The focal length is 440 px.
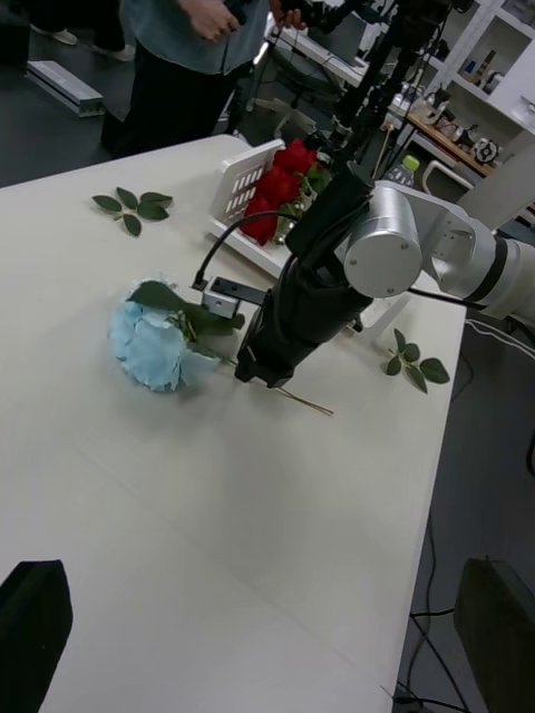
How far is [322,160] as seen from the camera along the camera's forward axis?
1192 millimetres

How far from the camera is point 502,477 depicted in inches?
77.64

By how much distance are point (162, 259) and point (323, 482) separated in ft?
1.304

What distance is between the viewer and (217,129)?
2.377 metres

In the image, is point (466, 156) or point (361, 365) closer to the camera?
point (361, 365)

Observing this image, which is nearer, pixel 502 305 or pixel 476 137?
pixel 502 305

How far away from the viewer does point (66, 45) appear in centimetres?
284.5

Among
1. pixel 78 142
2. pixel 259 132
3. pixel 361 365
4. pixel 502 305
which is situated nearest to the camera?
pixel 502 305

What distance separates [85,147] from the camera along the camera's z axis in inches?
85.34

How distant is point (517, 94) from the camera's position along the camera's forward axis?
233.3 centimetres

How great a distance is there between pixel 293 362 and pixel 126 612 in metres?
0.281

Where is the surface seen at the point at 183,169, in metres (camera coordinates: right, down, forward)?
(-0.163, -0.373, 0.867)

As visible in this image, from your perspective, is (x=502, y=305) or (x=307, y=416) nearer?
(x=502, y=305)

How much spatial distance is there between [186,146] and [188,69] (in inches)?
16.78

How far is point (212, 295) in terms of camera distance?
0.475 metres

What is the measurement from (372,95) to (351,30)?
199.6cm

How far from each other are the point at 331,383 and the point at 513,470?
5.979 feet

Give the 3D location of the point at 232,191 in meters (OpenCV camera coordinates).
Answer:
(-0.057, -0.287, 0.755)

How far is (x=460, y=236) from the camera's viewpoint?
45.0cm

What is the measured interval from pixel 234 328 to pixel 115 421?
7.63 inches

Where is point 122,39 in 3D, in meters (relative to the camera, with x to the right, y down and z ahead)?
(-1.008, -2.241, 3.046)

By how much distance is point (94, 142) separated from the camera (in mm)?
2242

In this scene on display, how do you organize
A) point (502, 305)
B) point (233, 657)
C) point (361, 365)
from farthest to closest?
point (361, 365) > point (502, 305) > point (233, 657)
